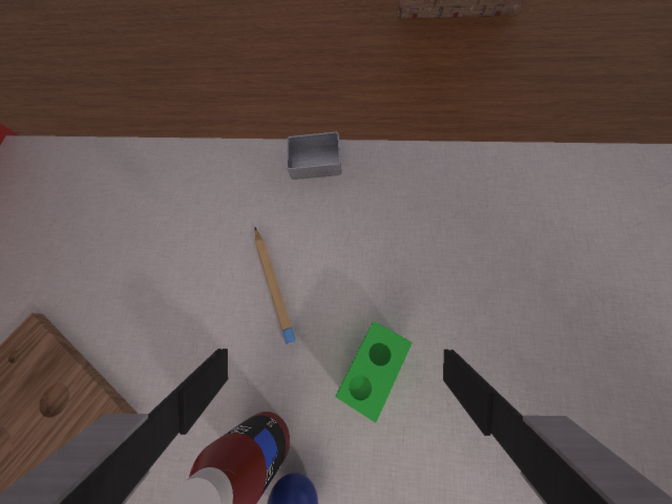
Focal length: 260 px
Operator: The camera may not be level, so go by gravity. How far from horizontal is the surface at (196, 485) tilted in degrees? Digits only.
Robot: 0
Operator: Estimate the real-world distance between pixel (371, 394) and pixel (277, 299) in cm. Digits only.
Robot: 12.5
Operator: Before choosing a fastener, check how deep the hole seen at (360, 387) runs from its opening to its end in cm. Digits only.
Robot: 0.6
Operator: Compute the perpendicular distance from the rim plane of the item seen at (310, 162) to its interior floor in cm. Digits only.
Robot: 1.9
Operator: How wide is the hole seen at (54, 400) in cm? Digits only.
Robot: 2.9
